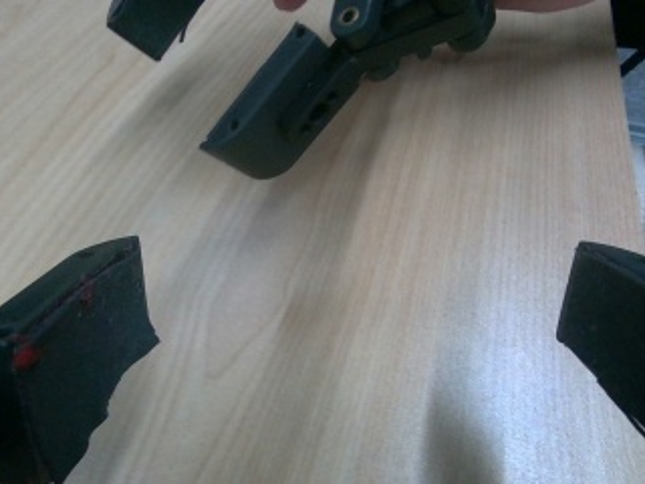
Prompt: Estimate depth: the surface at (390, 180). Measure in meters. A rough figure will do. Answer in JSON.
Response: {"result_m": 0.18}

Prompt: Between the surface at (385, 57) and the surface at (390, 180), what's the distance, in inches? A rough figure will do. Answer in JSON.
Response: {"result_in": 3}

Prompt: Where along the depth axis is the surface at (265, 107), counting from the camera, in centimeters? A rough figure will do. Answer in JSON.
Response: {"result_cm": 11}

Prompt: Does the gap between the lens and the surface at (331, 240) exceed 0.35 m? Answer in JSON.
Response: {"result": false}

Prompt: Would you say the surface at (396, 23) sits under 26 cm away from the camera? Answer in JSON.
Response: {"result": true}

